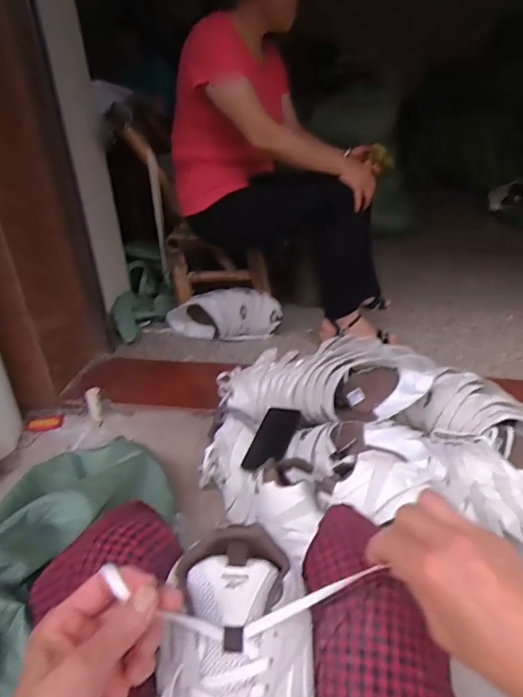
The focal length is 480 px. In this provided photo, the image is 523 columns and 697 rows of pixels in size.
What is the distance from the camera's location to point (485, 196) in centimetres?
247.7

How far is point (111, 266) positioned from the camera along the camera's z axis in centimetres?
140.4

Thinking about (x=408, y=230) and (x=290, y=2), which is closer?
(x=290, y=2)

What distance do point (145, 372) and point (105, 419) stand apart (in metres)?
0.191

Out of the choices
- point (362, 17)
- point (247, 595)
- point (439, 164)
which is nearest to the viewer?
point (247, 595)

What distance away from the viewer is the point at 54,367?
1201 millimetres

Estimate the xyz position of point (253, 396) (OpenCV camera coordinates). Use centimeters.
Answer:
(-1.7, 10.2, 100.8)

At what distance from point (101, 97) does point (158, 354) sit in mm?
771

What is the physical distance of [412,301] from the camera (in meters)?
1.552

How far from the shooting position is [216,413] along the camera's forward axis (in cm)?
101.0

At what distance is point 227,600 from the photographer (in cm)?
36.9

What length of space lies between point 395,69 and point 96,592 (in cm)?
247.8

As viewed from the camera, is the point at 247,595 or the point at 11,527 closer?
the point at 247,595

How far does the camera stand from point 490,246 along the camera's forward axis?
2.089 meters

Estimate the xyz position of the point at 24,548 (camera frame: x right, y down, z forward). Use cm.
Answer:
(-31.5, 26.6, 63.3)

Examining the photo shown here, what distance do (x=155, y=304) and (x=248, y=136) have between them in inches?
26.60

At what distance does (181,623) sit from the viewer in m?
0.354

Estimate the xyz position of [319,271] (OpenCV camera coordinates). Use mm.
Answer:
(182, -243, 1502)

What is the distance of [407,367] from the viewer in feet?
2.959

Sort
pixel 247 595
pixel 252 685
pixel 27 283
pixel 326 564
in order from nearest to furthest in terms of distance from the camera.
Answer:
pixel 252 685
pixel 247 595
pixel 326 564
pixel 27 283

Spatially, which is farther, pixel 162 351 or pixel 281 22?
pixel 162 351

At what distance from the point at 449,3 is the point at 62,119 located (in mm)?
1956

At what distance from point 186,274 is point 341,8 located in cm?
141.4
